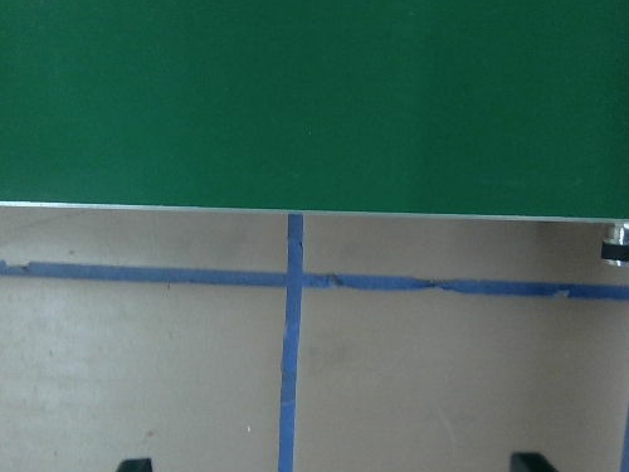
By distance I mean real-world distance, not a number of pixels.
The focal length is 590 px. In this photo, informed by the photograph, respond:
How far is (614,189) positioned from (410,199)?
0.353ft

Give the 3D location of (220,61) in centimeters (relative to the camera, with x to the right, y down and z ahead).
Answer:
(-4.8, -9.0, 30.3)

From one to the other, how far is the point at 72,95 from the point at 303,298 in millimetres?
188

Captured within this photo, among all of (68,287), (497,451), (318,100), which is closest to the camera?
(318,100)

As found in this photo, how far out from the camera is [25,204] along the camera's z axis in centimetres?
30.2

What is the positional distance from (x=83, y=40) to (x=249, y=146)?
10.1cm

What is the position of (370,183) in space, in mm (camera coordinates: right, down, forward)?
(29, -28, 311)

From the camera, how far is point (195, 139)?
30.4 centimetres

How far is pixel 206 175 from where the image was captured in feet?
1.00

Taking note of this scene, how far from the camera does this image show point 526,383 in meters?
0.40

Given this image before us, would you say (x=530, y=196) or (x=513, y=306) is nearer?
(x=530, y=196)

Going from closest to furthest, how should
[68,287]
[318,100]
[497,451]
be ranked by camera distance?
[318,100]
[68,287]
[497,451]

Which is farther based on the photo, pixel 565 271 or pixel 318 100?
pixel 565 271

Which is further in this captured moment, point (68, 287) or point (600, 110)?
point (68, 287)

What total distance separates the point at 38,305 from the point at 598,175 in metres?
0.35

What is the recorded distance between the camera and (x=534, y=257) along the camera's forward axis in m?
0.40

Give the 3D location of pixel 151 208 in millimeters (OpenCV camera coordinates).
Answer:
(-86, -15, 305)

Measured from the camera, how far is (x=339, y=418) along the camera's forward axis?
1.310 ft

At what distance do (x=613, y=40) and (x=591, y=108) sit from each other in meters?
0.04

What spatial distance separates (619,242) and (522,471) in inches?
9.99

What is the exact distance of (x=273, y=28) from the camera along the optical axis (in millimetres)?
303

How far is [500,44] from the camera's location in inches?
12.16

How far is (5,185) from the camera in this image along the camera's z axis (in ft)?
0.99
